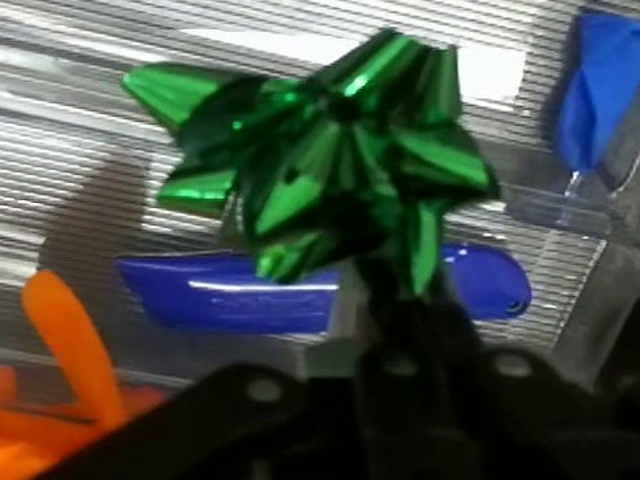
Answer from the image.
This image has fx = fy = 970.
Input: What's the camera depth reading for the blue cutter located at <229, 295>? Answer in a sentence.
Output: The scene depth at the blue cutter located at <229, 295> is 31.4 centimetres.
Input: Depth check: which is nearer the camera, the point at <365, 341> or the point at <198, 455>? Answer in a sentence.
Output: Looking at the point at <365, 341> and the point at <198, 455>, the camera sits closer to the point at <198, 455>.
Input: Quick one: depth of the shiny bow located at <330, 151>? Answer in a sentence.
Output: The picture puts the shiny bow located at <330, 151> at a depth of 14.8 centimetres.
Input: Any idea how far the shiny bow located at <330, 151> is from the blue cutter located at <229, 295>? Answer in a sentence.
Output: distance from the shiny bow located at <330, 151> to the blue cutter located at <229, 295> is roughly 17.1 centimetres
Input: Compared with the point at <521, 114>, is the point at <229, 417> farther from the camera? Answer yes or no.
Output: No
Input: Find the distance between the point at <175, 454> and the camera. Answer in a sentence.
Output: The camera sees the point at <175, 454> at a depth of 10.6 centimetres.
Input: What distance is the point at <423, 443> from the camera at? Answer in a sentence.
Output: From the viewpoint of this photo, the point at <423, 443> is 10.4 centimetres away.
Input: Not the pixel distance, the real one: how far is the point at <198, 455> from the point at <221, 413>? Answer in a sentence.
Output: The distance separating the point at <198, 455> and the point at <221, 413> is roughly 0.9 centimetres.
